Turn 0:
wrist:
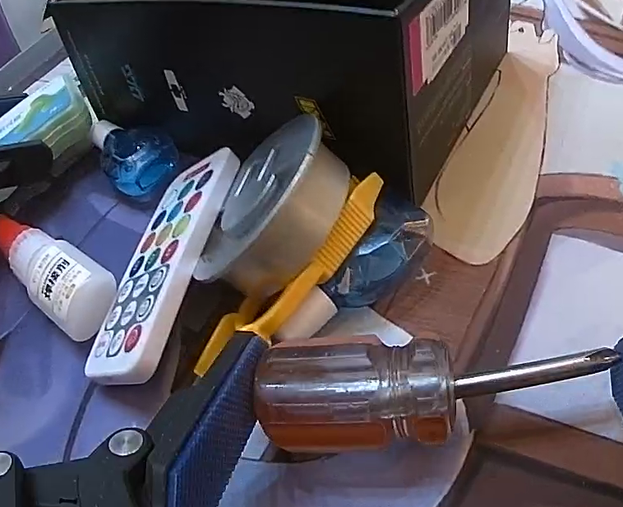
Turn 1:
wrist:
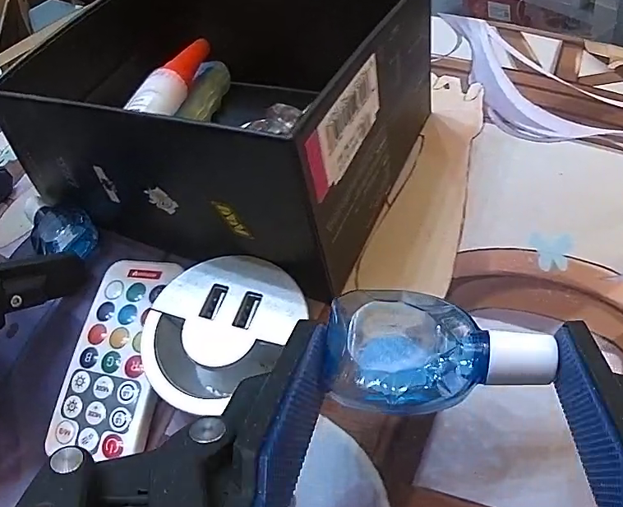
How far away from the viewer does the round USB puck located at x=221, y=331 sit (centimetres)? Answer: 16.0cm
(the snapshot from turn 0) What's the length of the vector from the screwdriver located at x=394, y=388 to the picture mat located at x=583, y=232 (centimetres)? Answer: 9.2cm
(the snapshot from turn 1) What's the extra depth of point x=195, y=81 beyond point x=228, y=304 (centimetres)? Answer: 8.9cm
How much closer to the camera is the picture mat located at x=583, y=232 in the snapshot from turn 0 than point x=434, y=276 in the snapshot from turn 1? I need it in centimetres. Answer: 3.1cm
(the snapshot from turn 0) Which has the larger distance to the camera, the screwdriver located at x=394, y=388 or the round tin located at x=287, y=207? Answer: the round tin
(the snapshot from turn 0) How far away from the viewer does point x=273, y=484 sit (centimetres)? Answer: 12.4cm
